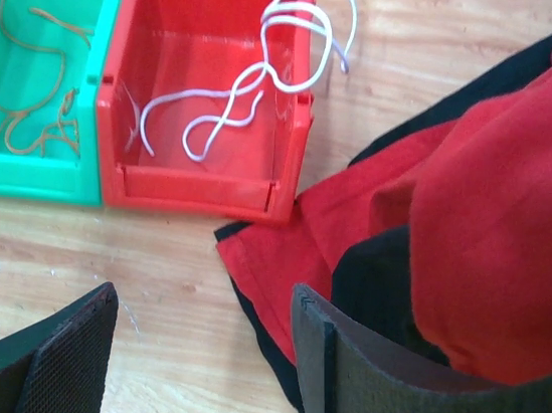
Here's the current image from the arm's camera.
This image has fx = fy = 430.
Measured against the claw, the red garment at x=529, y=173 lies right.
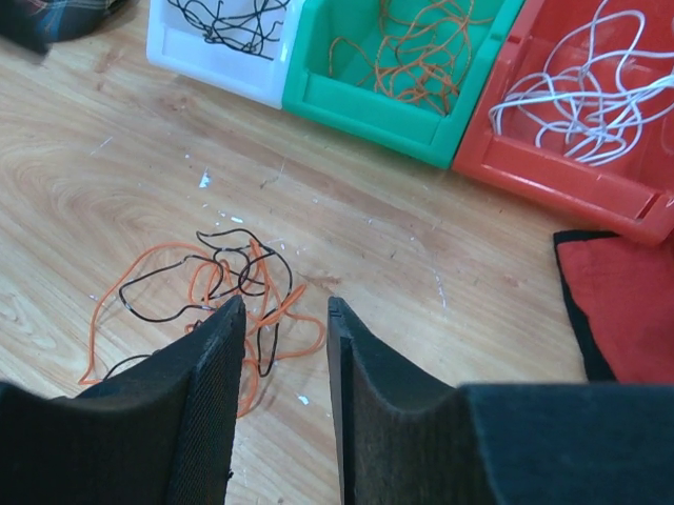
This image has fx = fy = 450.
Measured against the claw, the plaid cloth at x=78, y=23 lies left.
